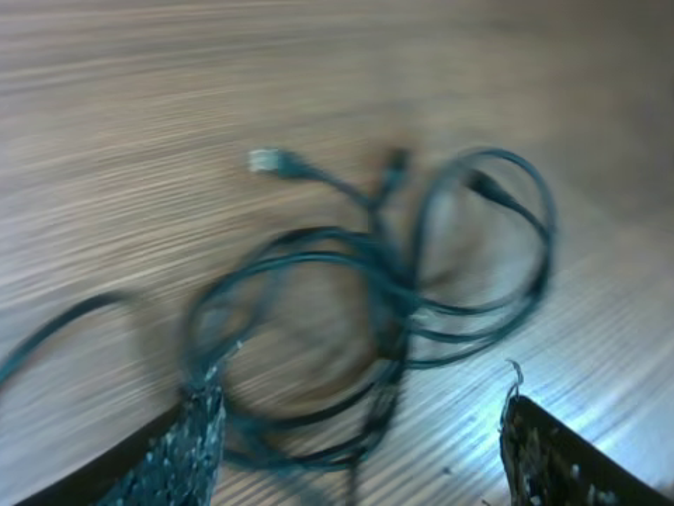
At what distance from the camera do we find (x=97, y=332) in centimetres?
23.1

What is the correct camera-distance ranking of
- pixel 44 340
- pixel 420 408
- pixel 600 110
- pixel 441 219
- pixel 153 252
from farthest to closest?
pixel 600 110 → pixel 441 219 → pixel 420 408 → pixel 153 252 → pixel 44 340

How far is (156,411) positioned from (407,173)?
217 mm

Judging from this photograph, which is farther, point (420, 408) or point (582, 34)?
point (582, 34)

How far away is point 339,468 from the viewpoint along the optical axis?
0.878 ft

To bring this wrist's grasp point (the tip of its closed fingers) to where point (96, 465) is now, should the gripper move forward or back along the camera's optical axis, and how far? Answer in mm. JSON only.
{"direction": "back", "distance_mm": 31}

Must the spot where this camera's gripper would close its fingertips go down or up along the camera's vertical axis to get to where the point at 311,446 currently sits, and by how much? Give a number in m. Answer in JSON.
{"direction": "down", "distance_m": 0.077}

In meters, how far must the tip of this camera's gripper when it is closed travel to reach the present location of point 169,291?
0.180

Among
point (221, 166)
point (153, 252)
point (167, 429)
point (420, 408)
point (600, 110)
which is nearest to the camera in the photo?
point (167, 429)

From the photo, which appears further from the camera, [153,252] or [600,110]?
[600,110]

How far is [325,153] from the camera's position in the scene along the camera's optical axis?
300 mm

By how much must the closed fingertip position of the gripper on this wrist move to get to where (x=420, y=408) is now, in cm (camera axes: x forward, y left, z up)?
(20.1, -5.0, -6.8)

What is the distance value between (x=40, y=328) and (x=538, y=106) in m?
0.401

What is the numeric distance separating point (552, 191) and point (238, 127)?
270 mm

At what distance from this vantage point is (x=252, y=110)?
0.285 m

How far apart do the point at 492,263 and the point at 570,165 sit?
0.142 m

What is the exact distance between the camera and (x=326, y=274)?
0.286 meters

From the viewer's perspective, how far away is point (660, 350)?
16.18 inches

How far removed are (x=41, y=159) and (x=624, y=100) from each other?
20.14 inches

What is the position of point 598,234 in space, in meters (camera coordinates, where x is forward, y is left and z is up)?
(0.401, -0.241, 0.018)

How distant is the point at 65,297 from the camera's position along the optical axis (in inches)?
9.00

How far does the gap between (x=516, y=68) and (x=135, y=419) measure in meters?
0.393

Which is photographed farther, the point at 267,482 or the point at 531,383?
the point at 531,383

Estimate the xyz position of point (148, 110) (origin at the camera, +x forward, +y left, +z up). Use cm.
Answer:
(26.0, 10.4, 7.9)

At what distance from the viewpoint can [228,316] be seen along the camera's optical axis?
0.258 meters

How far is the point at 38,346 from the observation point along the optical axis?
0.221 meters

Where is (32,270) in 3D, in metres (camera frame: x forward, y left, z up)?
(0.226, 0.144, -0.008)
